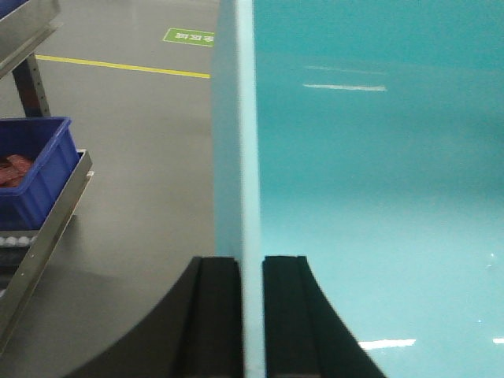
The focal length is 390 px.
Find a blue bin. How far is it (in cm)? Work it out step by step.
Location: (42, 139)
Opposite edges: (39, 118), (39, 227)
Span in the image = 227 - 118 = 109 px
Physical span ≈ 37.1 cm
Depth = focal length · physical span / span in the image = 390 · 37.1 / 109 = 132.7 cm
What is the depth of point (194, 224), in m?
1.57
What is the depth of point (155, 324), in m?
0.08
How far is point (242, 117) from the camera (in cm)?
12.4
